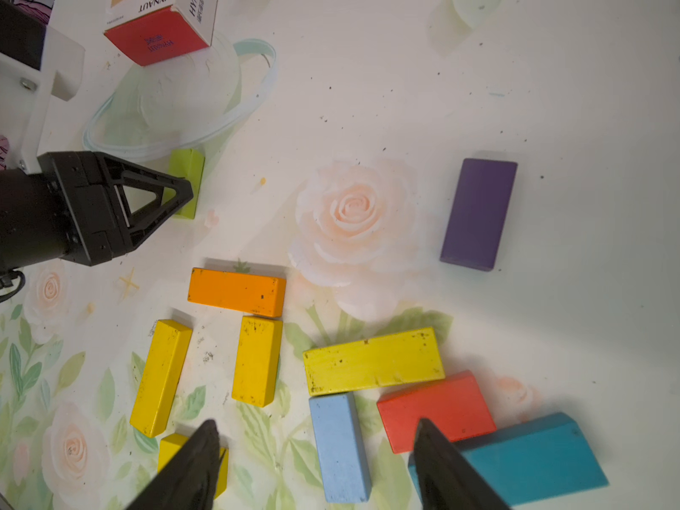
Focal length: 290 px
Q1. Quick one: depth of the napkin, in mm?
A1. can't see any napkin

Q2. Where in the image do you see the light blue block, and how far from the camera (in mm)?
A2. (339, 445), 184 millimeters

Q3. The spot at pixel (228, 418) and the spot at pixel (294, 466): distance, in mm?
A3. 65 millimeters

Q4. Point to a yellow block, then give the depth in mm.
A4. (371, 359), 186 millimeters

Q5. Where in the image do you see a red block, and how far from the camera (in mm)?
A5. (436, 410), 171 millimeters

